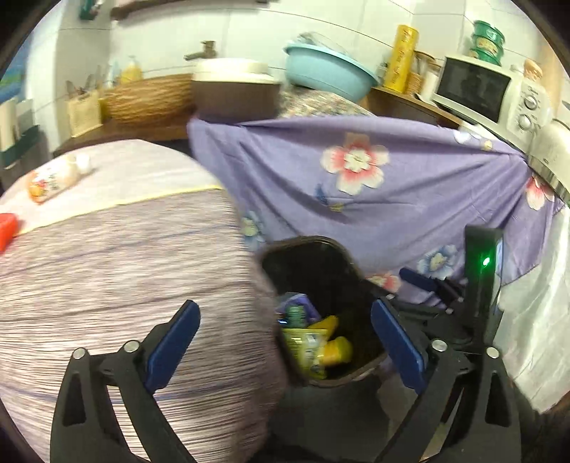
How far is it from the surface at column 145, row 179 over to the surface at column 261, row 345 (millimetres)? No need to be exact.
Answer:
Approximately 294 mm.
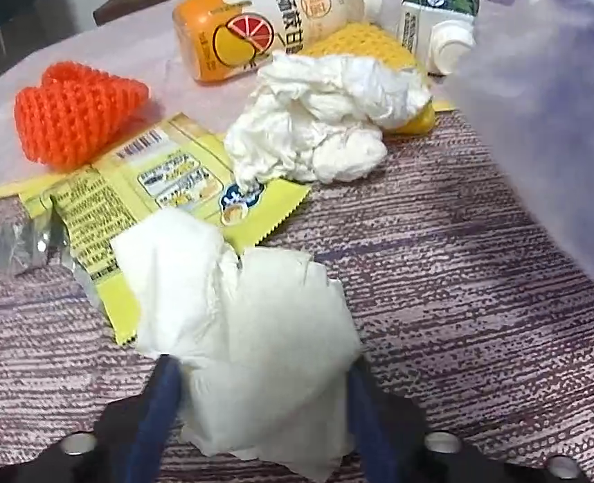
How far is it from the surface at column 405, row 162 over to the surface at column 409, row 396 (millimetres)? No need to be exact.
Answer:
Approximately 111 mm.
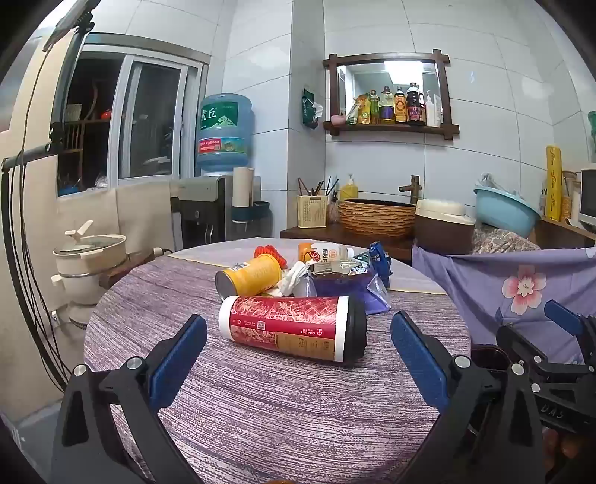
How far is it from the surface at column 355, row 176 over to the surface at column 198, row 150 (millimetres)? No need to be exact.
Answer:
Approximately 859 mm.
